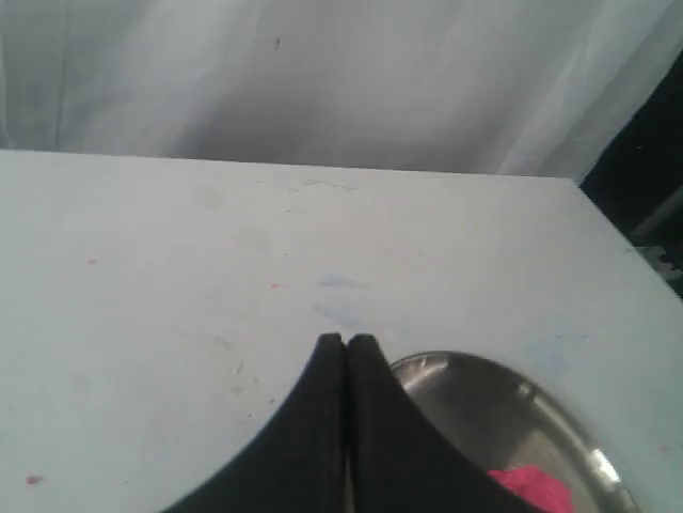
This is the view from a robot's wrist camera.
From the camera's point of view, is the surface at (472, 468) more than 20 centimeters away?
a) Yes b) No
b) No
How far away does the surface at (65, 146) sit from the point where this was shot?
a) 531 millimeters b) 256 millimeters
a) 531 millimeters
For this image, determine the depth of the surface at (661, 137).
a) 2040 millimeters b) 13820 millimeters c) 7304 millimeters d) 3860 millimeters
a) 2040 millimeters
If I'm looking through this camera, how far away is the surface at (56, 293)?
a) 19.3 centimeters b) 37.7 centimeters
b) 37.7 centimeters
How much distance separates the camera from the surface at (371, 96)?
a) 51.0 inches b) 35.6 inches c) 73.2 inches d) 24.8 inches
d) 24.8 inches
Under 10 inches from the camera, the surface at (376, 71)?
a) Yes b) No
b) No
